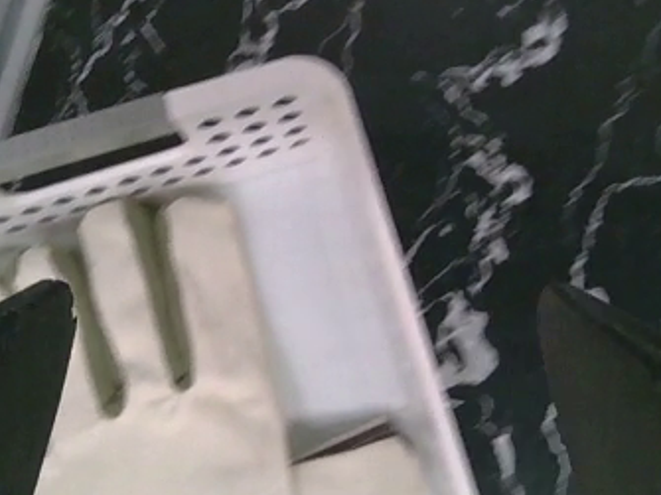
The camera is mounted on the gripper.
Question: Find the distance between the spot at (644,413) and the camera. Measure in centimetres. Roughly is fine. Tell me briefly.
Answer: Roughly 11 centimeters.

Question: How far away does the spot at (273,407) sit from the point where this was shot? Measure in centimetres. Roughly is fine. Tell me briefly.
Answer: Maybe 32 centimeters.

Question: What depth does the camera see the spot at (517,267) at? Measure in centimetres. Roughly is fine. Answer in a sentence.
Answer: It's roughly 35 centimeters from the lens.

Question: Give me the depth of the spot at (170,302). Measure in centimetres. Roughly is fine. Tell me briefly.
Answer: Somewhere near 33 centimeters.

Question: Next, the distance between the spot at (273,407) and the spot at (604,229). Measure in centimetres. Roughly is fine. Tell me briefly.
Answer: Estimated: 17 centimeters.

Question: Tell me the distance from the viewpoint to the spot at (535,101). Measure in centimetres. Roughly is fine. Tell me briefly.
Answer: Estimated at 36 centimeters.

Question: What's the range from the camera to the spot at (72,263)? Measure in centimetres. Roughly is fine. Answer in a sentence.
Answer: The spot at (72,263) sits about 33 centimeters away.

